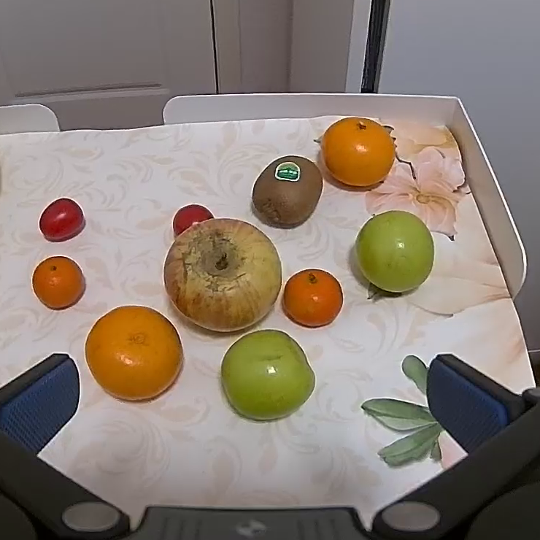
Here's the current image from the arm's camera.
Prompt: In a photo editor, should I drag the small red fruit at (60, 221) right or left to bring it horizontally closer to the green apple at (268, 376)?
Response: right

Prompt: Trimming the image upward from its lower edge, which of the small red fruit at (60, 221) or the green apple is the last to be trimmed off?
Response: the small red fruit

Prompt: If the photo were rotated 90 degrees clockwise, would the small red fruit at (60, 221) appear above or below the green apple?
Response: above

